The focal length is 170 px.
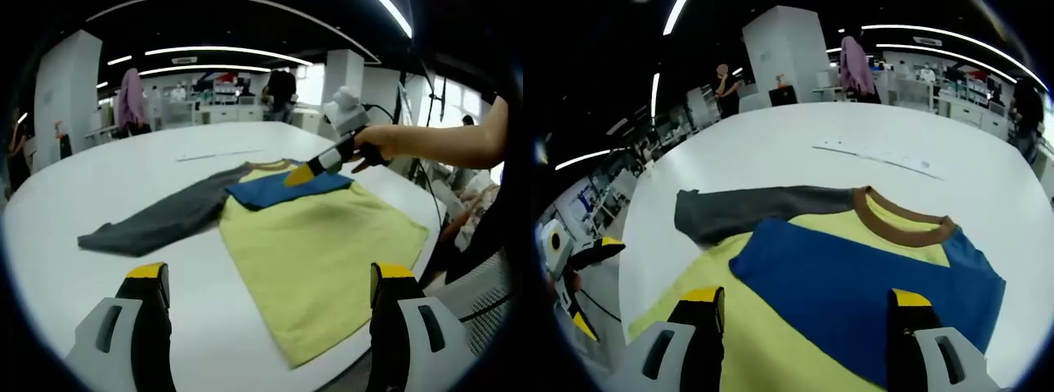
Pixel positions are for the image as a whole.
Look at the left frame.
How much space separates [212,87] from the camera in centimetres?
504.3

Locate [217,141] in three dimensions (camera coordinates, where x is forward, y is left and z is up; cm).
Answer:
(66.2, 21.0, 20.8)

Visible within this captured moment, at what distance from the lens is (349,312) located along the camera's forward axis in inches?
5.75

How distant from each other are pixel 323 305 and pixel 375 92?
17.494 ft

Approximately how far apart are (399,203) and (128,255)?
0.578 meters

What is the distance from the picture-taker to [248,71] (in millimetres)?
5423

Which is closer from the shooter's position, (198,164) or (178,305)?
(178,305)

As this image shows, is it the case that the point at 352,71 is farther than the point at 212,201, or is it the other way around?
the point at 352,71

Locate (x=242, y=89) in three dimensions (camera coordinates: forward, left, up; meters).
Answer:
(4.746, 0.835, 3.238)

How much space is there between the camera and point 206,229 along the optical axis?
0.823 ft

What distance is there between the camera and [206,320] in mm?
132

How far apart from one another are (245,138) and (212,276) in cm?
62.0

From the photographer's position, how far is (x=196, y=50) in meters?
3.914

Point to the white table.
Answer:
(98,180)

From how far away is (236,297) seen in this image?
0.162 m

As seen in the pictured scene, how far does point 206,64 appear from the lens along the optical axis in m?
4.789

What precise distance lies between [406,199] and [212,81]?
6485mm

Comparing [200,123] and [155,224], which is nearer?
[155,224]
